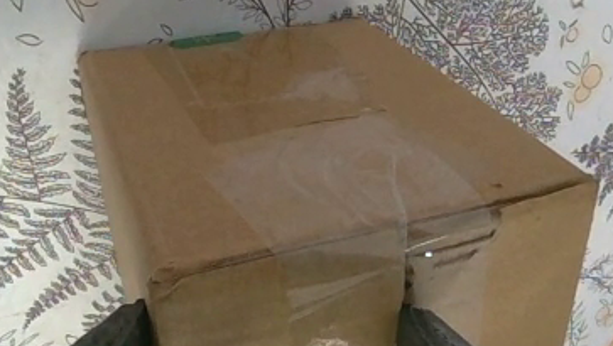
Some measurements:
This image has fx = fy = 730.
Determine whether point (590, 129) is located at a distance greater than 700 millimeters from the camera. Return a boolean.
False
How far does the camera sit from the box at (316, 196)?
~14.5 centimeters.
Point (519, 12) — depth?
~27.4 centimeters.
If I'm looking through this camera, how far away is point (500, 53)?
~28.0 centimeters.
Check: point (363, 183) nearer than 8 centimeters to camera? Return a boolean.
False
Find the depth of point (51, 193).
~23.5 centimeters.
